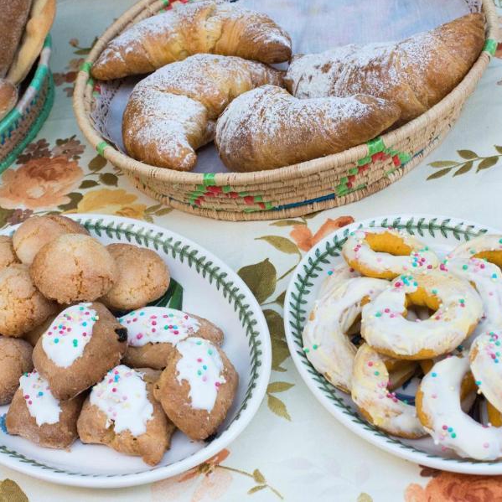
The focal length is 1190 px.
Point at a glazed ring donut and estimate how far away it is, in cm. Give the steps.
Pixel: (427, 330)
Edges: (362, 332), (479, 300)
Apparent size = √((479 - 362)² + (332 - 300)²) = 121 px
Actual size ≈ 8.3 cm
Depth = focal length · actual size / apparent size = 1190 · 8.3 / 121 = 81.6 cm
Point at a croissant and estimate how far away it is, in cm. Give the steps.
Pixel: (394, 68)
Edges: (284, 85), (482, 49)
Apparent size = √((482 - 284)² + (85 - 49)²) = 201 px
Actual size ≈ 17.4 cm
Depth = focal length · actual size / apparent size = 1190 · 17.4 / 201 = 103.0 cm
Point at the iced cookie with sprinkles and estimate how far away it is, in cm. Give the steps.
Pixel: (163, 334)
Edges: (129, 342), (214, 324)
Apparent size = √((214 - 129)² + (342 - 324)²) = 87 px
Actual size ≈ 6.5 cm
Depth = focal length · actual size / apparent size = 1190 · 6.5 / 87 = 88.9 cm
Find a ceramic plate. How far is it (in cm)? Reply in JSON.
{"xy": [100, 459], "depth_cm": 85.6}
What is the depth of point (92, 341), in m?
0.853
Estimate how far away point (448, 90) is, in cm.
101.8
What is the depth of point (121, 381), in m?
0.849
